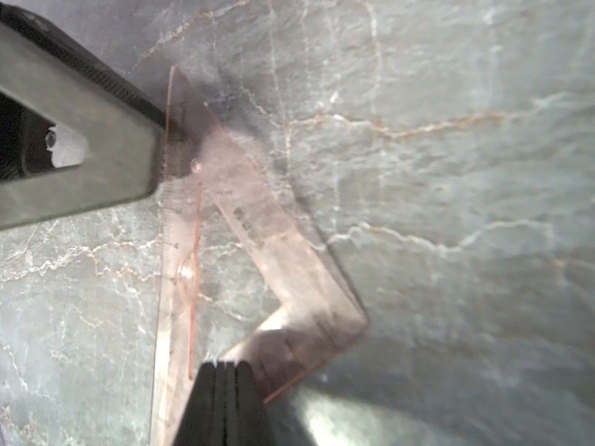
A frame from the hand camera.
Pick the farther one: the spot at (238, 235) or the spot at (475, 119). The spot at (238, 235).
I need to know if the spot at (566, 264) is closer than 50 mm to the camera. No.
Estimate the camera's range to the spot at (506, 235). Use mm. 82 mm.
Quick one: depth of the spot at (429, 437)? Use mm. 86 mm.
